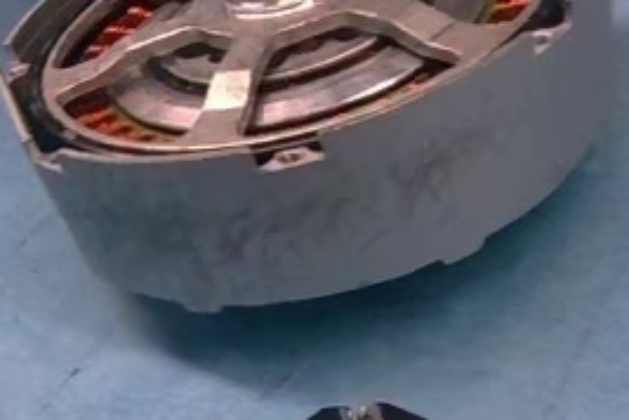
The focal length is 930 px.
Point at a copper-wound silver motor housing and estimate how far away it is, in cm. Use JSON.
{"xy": [323, 86], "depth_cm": 13.0}
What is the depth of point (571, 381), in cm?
12.0
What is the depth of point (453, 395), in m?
0.124
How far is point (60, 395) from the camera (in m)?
0.145
